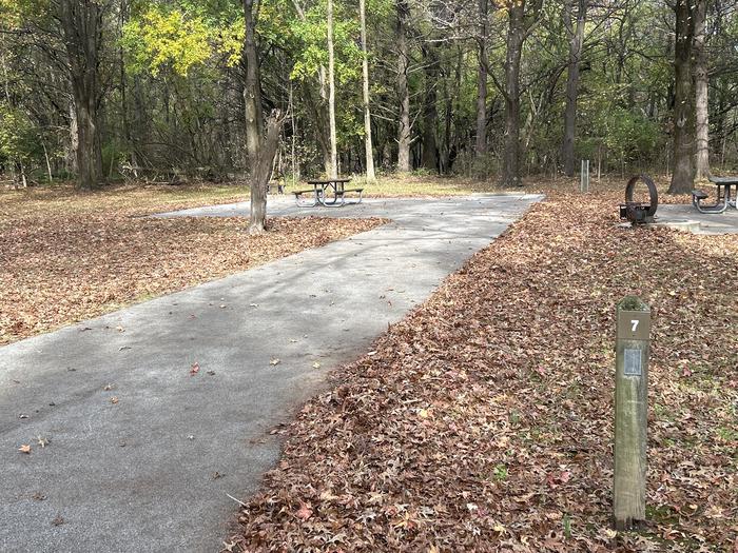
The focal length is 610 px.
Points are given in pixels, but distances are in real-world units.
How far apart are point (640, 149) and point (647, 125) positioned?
98 cm

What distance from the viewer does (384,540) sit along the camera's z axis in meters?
2.73

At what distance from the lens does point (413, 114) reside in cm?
3481

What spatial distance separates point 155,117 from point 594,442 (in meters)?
33.2

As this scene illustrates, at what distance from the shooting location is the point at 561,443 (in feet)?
12.2

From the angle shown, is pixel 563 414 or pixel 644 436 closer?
pixel 644 436

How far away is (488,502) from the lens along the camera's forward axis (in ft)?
9.98

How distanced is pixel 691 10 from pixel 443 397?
16.8m

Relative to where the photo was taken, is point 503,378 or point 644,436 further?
point 503,378

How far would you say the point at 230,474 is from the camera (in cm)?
325

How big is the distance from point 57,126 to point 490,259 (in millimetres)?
28835

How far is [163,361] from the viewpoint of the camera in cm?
502

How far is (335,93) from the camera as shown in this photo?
98.2ft

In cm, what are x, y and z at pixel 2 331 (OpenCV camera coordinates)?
(-365, 55, 603)

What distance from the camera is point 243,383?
453cm

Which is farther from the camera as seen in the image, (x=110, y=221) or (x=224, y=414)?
(x=110, y=221)

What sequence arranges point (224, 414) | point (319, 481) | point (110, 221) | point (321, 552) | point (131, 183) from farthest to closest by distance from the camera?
1. point (131, 183)
2. point (110, 221)
3. point (224, 414)
4. point (319, 481)
5. point (321, 552)

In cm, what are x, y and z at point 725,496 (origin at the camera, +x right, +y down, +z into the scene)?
(184, 114, 313)

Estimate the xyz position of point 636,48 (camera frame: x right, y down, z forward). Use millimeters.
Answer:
(13170, -11221, 29859)

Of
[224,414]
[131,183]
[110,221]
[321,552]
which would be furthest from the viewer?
[131,183]

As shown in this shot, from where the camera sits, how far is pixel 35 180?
3152 centimetres

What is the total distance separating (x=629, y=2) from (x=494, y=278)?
73.6ft

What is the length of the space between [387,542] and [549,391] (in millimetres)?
2182
